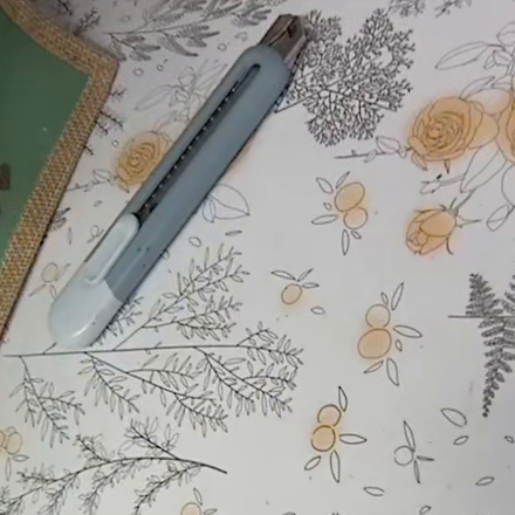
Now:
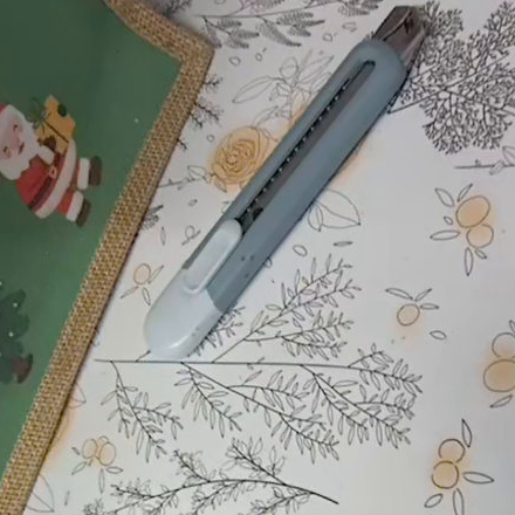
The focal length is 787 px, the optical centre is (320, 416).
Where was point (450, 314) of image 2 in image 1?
[328, 291]
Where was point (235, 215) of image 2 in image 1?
[133, 211]
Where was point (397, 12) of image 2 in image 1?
[281, 20]
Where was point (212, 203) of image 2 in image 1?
[115, 202]
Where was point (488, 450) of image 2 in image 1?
[362, 412]
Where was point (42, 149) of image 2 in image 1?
out of view
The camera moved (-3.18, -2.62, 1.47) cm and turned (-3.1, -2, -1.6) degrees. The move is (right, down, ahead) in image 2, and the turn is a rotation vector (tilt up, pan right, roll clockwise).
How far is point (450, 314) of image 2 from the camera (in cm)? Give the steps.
In image 1: (328, 291)
Lens distortion: small, but non-square pixels can throw off triangulation
Depth ≈ 28.3 cm
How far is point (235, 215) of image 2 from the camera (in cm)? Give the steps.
In image 1: (133, 211)
Lens distortion: small, but non-square pixels can throw off triangulation
Depth ≈ 32.4 cm
